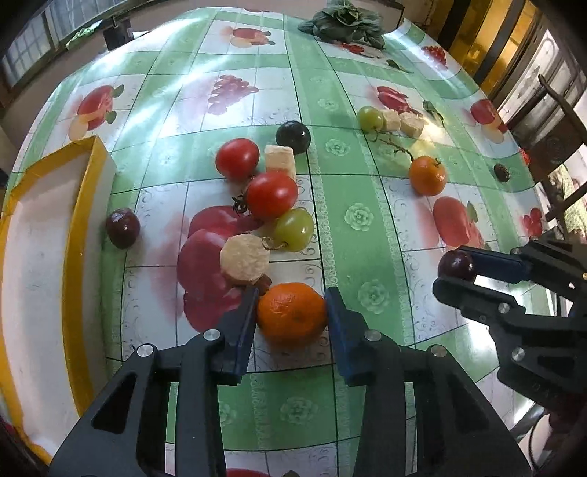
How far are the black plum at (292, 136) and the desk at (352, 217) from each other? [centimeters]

7.6

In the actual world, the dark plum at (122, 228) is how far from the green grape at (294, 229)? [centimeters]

11.7

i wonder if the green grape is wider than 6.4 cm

no

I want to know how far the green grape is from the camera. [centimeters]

13.3

